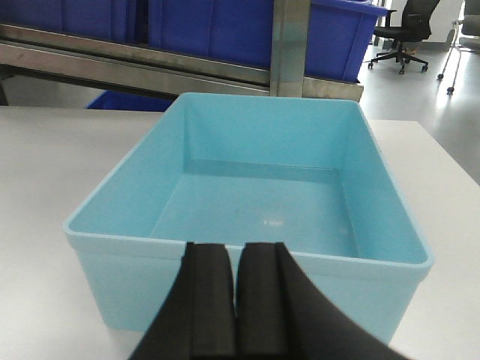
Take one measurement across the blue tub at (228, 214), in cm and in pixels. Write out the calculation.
True size ≈ 23.8 cm
Edge pixels: (79, 208), (412, 223)
Size in the image = √((412 - 79)² + (223 - 208)²) = 333 px
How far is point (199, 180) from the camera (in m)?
0.502
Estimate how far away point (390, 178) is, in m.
0.315
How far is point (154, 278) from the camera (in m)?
0.257
